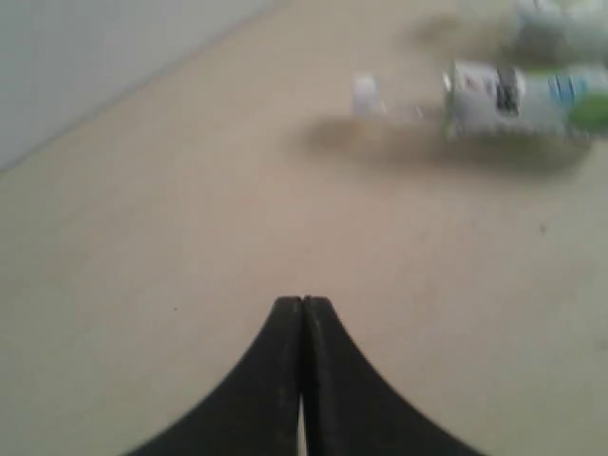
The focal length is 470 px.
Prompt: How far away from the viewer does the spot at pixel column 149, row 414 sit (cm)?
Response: 40.1 cm

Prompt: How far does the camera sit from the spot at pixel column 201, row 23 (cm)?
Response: 52.2 cm

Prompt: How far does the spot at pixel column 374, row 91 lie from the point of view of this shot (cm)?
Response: 44.3 cm

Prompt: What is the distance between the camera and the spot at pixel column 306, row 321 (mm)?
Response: 101 mm

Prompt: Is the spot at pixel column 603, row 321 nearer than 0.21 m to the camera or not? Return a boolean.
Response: false

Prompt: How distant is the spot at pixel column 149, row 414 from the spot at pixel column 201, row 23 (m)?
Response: 0.399 m

